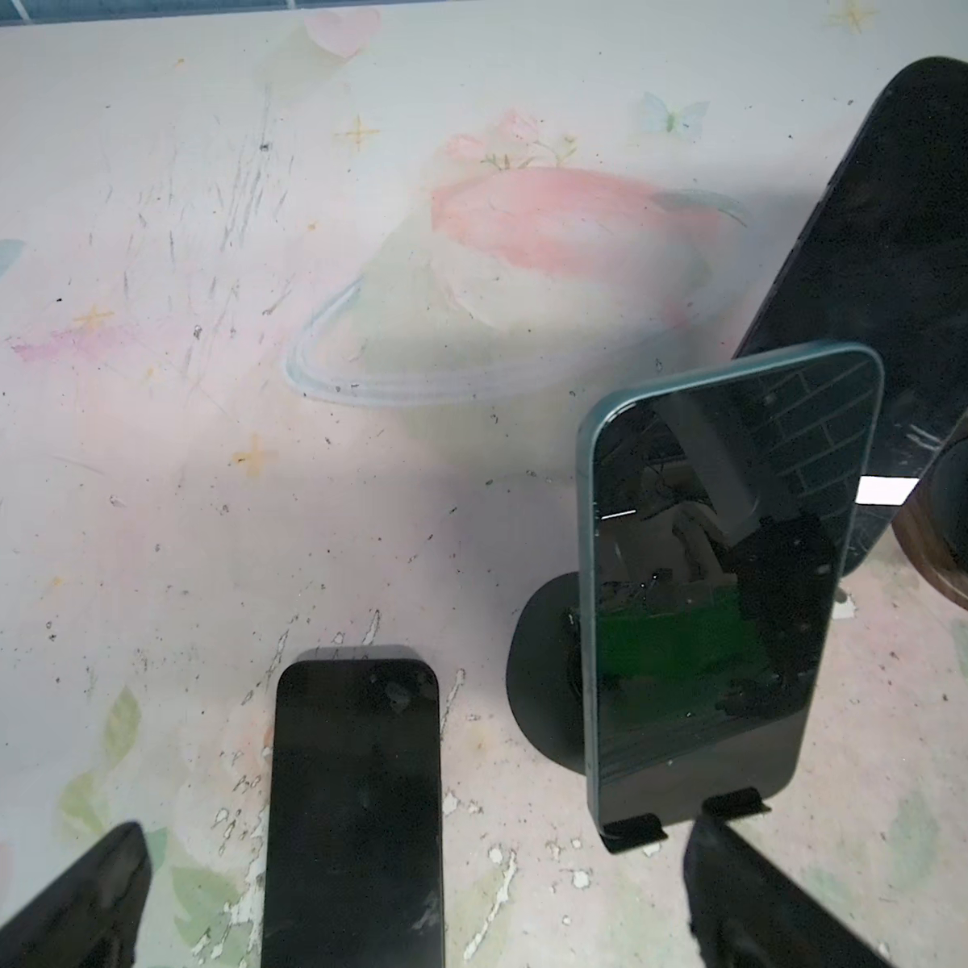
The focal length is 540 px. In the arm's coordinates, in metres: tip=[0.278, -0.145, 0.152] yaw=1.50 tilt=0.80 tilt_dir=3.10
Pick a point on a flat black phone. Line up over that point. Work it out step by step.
Flat black phone: at (356, 798)
Spot straight below the gripper: (417, 780)
Offset right in the image ~ -0.026 m
Offset up in the image ~ -0.006 m
Image right, in the arm's axes = (cos(yaw), sin(yaw)) = (cos(1.50), sin(1.50)) = (0.071, 0.997)
Image up, in the arm's axes = (-sin(yaw), cos(yaw)) = (-0.997, 0.071)
Move = offset right * image right + offset up * image up = -0.026 * (0.071, 0.997) + (-0.006) * (-0.997, 0.071) = (0.004, -0.026) m
Goal = tip + move = (0.278, -0.145) + (0.004, -0.026) = (0.282, -0.171) m
Length of the move = sqrt(0.004**2 + (-0.026)**2) = 0.026 m
Lined up already (within 0.02 m)? 0.026 >= 0.02, so no
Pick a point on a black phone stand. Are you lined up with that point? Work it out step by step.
Black phone stand: at (547, 678)
Spot straight below the gripper: (417, 780)
Offset right in the image ~ 0.057 m
Offset up in the image ~ 0.038 m
Image right, in the arm's axes = (cos(yaw), sin(yaw)) = (cos(1.50), sin(1.50)) = (0.071, 0.997)
Image up, in the arm's axes = (-sin(yaw), cos(yaw)) = (-0.997, 0.071)
Move = offset right * image right + offset up * image up = 0.057 * (0.071, 0.997) + 0.038 * (-0.997, 0.071) = (-0.034, 0.060) m
Goal = tip + move = (0.278, -0.145) + (-0.034, 0.060) = (0.244, -0.085) m
Length of the move = sqrt((-0.034)**2 + 0.060**2) = 0.069 m
Lined up (within 0.02 m)? 0.069 >= 0.02, so no
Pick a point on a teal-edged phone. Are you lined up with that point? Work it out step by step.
Teal-edged phone: at (723, 588)
Spot straight below the gripper: (417, 780)
Offset right in the image ~ 0.083 m
Offset up in the image ~ 0.050 m
Image right, in the arm's axes = (cos(yaw), sin(yaw)) = (cos(1.50), sin(1.50)) = (0.071, 0.997)
Image up, in the arm's axes = (-sin(yaw), cos(yaw)) = (-0.997, 0.071)
Move = offset right * image right + offset up * image up = 0.083 * (0.071, 0.997) + 0.050 * (-0.997, 0.071) = (-0.044, 0.086) m
Goal = tip + move = (0.278, -0.145) + (-0.044, 0.086) = (0.234, -0.059) m
Length of the move = sqrt((-0.044)**2 + 0.086**2) = 0.097 m
Lined up (within 0.02 m)? 0.097 >= 0.02, so no
